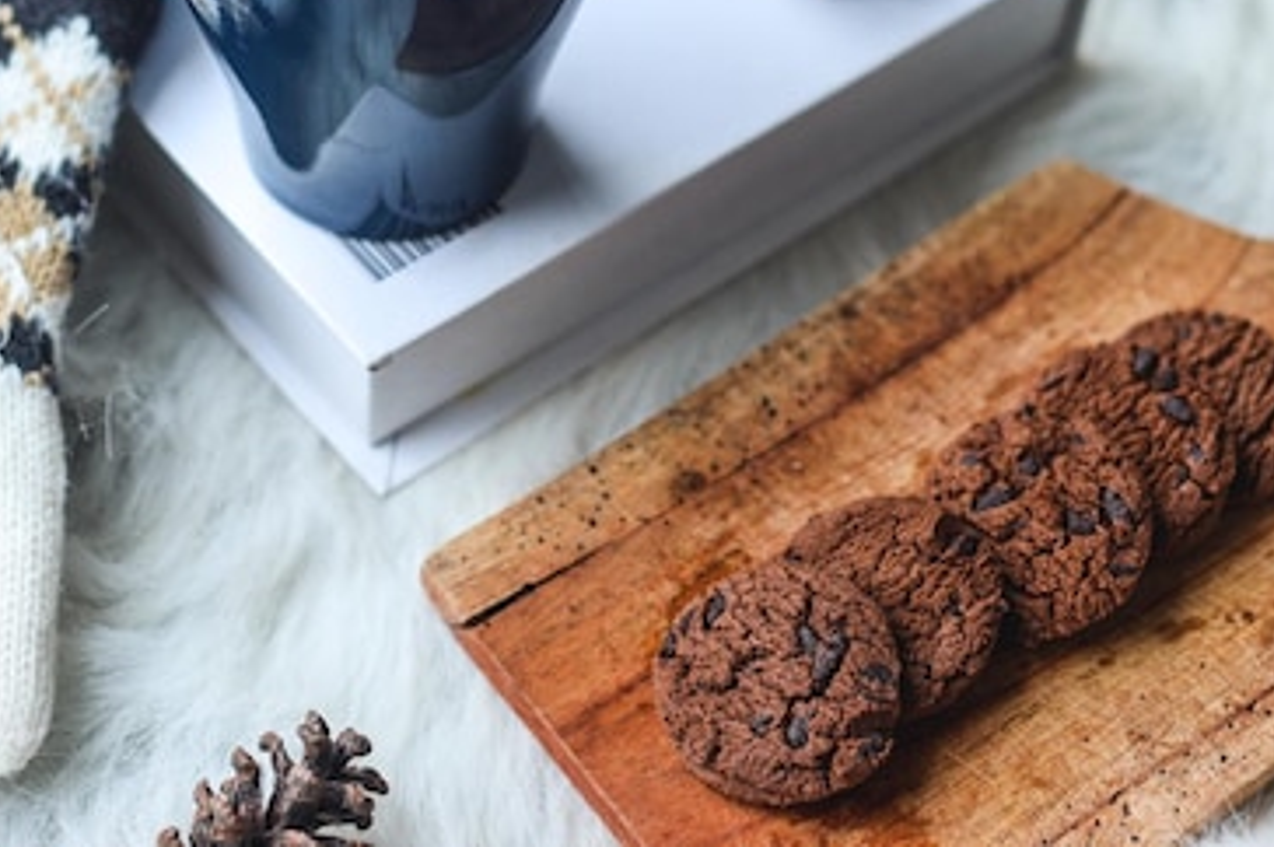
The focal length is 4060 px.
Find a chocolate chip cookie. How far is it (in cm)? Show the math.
Location: (778, 684)
Edge pixels: (656, 663), (897, 705)
Size in the image = sqrt((897 - 656)^2 + (705 - 663)^2) = 245 px
Real size: about 4.3 cm
Depth = focal length * real size / size in the image = 4060 * 4.3 / 245 = 71.3 cm
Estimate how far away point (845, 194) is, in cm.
82.1
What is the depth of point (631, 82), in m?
0.787
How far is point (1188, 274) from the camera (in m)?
0.787
